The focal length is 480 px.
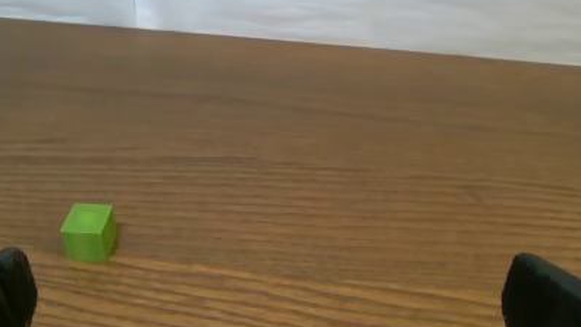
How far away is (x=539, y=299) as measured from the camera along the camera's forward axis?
0.295 feet

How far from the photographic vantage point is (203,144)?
431 mm

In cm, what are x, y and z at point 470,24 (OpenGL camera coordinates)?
(22.5, 17.6, -60.4)

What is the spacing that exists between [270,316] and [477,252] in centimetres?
15.8

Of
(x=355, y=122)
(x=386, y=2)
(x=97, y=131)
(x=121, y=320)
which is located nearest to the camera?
(x=121, y=320)

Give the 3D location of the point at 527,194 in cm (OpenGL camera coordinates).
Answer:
(19.7, -2.5, -41.2)

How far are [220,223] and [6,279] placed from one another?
0.876 feet

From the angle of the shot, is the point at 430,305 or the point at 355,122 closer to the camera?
the point at 430,305

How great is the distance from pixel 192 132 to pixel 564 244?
315mm

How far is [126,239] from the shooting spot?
33.2 centimetres

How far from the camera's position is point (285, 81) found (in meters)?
0.538

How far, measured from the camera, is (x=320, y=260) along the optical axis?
0.334 metres

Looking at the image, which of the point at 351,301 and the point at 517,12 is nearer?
the point at 351,301

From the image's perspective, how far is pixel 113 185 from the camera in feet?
1.231

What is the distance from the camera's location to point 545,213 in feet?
1.296

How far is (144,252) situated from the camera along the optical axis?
1.068 ft

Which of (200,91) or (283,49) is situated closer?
(200,91)

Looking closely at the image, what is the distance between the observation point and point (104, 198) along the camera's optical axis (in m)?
0.364

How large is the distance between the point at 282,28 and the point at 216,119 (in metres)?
0.213

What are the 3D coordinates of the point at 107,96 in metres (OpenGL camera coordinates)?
(-0.188, 0.069, -0.482)

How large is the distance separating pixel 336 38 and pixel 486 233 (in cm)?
34.4

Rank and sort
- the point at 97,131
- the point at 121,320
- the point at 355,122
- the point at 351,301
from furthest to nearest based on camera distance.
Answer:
the point at 355,122 > the point at 97,131 > the point at 351,301 > the point at 121,320

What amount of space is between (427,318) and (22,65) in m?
0.489
